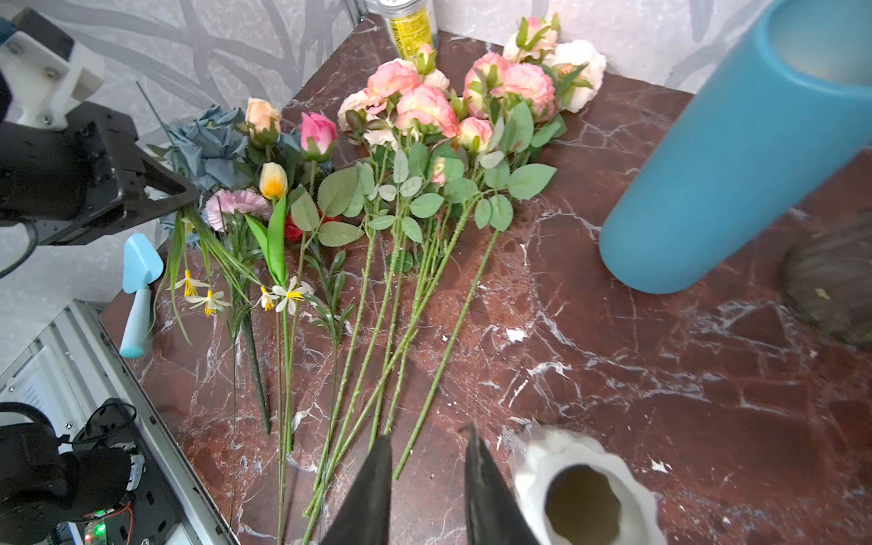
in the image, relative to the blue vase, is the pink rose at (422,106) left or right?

left

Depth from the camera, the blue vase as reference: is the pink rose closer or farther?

farther

